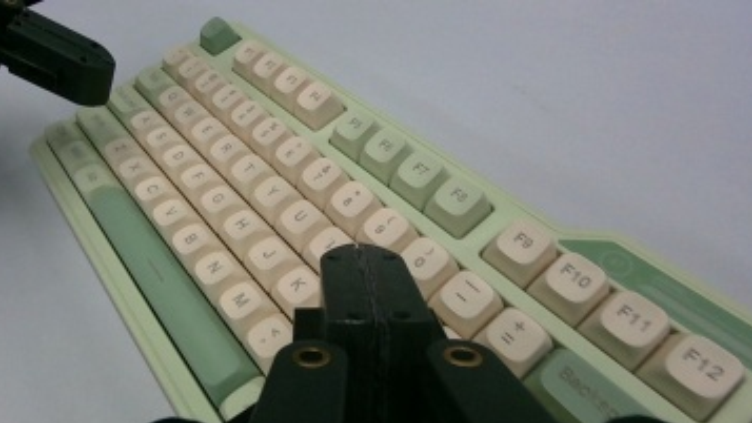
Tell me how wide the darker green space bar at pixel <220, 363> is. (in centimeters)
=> approx. 1.6 cm
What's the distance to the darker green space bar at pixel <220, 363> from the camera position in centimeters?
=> approx. 15.0 cm
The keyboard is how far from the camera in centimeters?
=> approx. 19.8 cm
